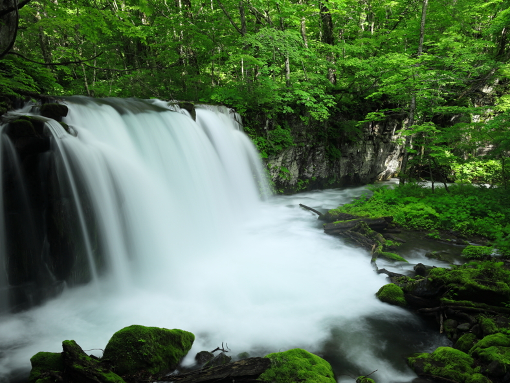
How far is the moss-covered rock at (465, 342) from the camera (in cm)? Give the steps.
Edges: (473, 334), (459, 350)
Physical size ≈ 28.8 cm
Size in pixels = sqrt((473 - 459)^2 + (350 - 334)^2) = 21 px
Focal length ≈ 320 px
Depth = focal length * physical size / size in pixels = 320 * 28.8 / 21 = 438.9 cm
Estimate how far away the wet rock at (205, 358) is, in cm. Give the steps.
Edges: (197, 363), (212, 353)
Physical size ≈ 24.3 cm
Size in pixels = sqrt((212 - 197)^2 + (363 - 353)^2) = 18 px
Depth = focal length * physical size / size in pixels = 320 * 24.3 / 18 = 432.0 cm
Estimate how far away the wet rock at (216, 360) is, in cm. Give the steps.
Edges: (202, 367), (231, 358)
Physical size ≈ 39.5 cm
Size in pixels = sqrt((231 - 202)^2 + (367 - 358)^2) = 30 px
Depth = focal length * physical size / size in pixels = 320 * 39.5 / 30 = 421.3 cm
